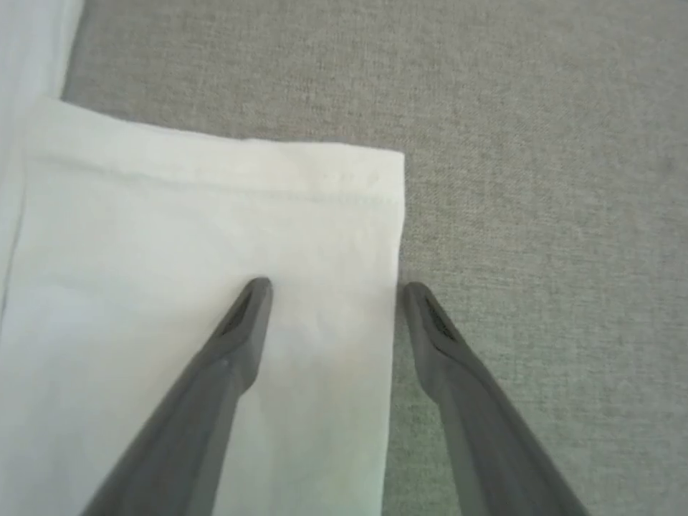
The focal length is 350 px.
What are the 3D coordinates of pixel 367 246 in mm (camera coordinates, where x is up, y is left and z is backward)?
(3, -7, -101)

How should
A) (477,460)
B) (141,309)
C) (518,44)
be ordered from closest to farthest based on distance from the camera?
(477,460) < (141,309) < (518,44)

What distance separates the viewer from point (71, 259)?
0.286 ft

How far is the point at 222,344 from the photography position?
7.5 cm

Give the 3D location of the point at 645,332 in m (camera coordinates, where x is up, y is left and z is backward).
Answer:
(-0.023, -0.094, -0.112)

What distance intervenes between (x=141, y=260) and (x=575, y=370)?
0.127 m

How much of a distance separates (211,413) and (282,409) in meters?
0.031

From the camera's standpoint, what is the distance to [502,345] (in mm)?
104

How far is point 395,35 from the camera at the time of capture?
115 mm

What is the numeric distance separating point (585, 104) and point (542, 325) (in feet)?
0.253

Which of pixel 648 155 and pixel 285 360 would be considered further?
pixel 648 155

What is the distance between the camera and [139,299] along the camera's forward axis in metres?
0.089

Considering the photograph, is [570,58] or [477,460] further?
[570,58]

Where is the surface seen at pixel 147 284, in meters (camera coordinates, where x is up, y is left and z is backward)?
(-0.007, 0.052, -0.090)

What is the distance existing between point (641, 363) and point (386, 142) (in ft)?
0.339

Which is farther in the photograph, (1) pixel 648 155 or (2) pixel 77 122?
(1) pixel 648 155

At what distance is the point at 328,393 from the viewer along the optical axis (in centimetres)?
9.3

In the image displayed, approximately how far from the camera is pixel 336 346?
9.5cm

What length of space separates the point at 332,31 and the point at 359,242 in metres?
0.069

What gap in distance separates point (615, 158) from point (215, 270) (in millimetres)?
133

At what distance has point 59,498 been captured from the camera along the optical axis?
0.080m

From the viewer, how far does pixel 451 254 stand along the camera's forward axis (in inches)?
4.13

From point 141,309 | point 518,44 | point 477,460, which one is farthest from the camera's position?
point 518,44
